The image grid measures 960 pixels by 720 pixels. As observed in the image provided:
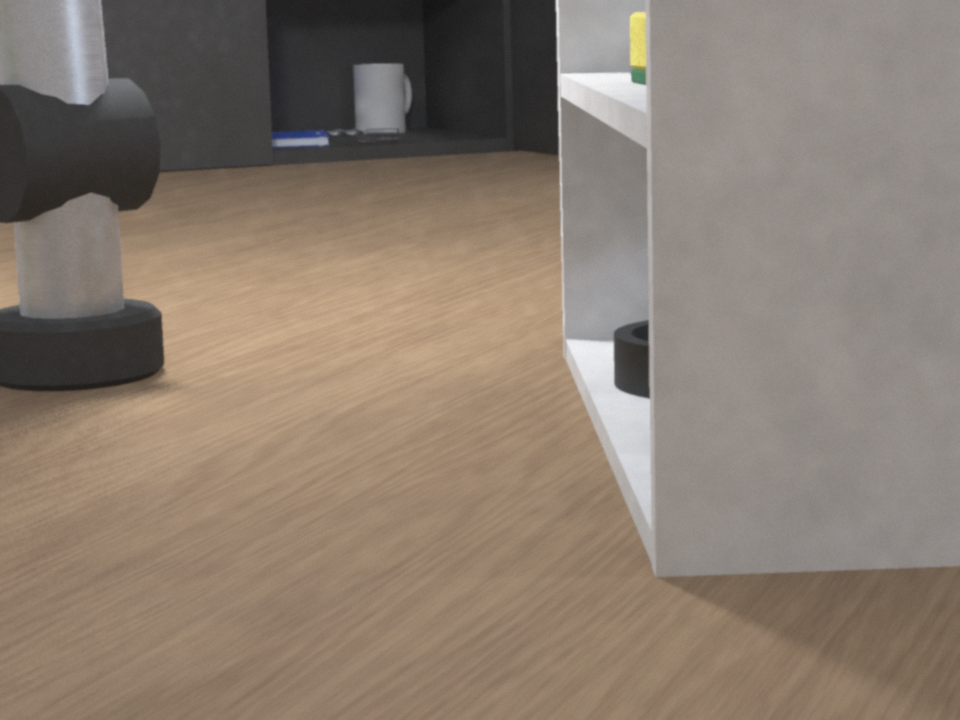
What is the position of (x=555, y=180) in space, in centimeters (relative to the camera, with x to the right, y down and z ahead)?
(8.1, -19.3, 202.9)

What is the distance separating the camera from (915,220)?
0.60 meters

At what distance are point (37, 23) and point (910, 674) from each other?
1.953 ft

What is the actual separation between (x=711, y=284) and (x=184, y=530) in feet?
0.72

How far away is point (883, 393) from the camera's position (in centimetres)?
61.0

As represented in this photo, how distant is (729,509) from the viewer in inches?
24.24

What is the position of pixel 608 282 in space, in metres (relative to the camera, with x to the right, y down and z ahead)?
(0.068, -0.041, 0.994)

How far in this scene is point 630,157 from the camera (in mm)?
982

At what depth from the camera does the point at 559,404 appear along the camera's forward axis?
0.89 m

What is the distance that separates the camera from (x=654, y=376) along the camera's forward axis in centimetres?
60.7

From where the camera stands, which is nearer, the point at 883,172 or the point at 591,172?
the point at 883,172

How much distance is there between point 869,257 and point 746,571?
110 millimetres

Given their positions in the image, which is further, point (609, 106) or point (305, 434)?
point (305, 434)

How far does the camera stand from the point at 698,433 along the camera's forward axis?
611 mm

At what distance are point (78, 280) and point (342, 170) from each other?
1284 mm

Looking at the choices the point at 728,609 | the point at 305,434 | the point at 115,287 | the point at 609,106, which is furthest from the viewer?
the point at 115,287

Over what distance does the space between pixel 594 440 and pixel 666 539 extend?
0.657ft

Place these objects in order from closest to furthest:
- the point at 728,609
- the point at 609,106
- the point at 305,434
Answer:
the point at 728,609, the point at 609,106, the point at 305,434

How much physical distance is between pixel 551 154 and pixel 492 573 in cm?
178.9

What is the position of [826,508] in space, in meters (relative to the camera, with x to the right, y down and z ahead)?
(0.113, 0.049, 0.617)

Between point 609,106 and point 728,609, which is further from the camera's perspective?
point 609,106

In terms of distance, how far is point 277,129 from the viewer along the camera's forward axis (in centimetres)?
263.5

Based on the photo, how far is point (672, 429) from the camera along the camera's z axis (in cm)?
61.0
